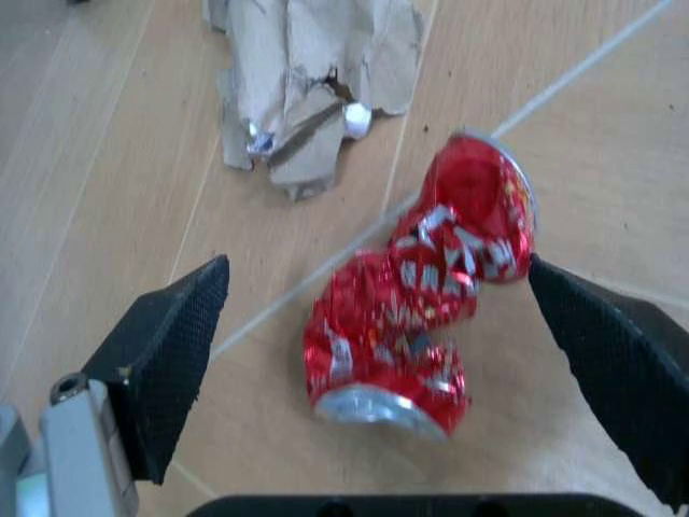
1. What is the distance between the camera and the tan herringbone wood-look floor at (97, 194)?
Roughly 314 mm from the viewpoint.
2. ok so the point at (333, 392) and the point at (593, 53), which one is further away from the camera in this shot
the point at (593, 53)
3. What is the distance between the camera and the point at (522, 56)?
Somewhere near 196 mm.
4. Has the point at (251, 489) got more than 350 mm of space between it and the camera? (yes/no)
no
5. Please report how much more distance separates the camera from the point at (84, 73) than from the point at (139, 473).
The point at (84, 73) is 296 mm farther back.
